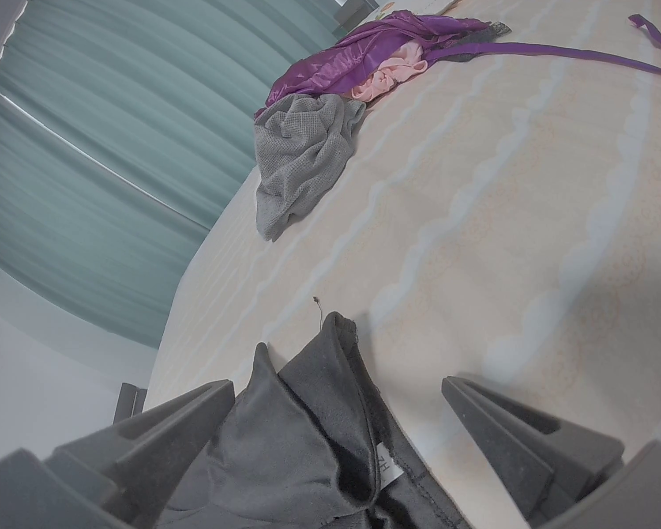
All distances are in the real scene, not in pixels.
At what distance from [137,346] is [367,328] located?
2.797 meters

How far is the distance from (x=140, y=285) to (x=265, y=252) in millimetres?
1988

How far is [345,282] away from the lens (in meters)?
0.176

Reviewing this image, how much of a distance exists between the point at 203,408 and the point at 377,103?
42.0 centimetres

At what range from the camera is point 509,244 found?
0.322 ft

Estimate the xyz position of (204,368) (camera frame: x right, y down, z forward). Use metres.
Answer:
(-0.205, 0.166, 0.321)

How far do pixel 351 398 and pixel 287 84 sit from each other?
39.1 centimetres

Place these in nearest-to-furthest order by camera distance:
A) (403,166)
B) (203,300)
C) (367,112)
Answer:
(403,166), (367,112), (203,300)

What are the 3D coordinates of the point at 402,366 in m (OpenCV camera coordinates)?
(0.038, 0.054, 0.112)

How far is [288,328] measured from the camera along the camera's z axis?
20.2cm

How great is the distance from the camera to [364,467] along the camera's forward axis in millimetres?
87

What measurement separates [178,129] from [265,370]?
154.8 cm

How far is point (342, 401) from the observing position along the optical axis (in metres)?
0.113

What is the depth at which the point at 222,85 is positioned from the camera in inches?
41.09

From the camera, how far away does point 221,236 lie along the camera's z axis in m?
0.760

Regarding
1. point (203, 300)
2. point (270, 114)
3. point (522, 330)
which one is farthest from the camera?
point (203, 300)

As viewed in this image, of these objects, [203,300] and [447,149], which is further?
[203,300]

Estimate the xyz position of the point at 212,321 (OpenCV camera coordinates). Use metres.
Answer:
(-0.220, 0.105, 0.391)

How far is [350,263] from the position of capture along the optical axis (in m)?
0.183

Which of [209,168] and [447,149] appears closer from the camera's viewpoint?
[447,149]

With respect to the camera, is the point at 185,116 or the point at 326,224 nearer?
the point at 326,224

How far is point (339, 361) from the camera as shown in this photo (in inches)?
4.84

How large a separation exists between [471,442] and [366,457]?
0.049 m
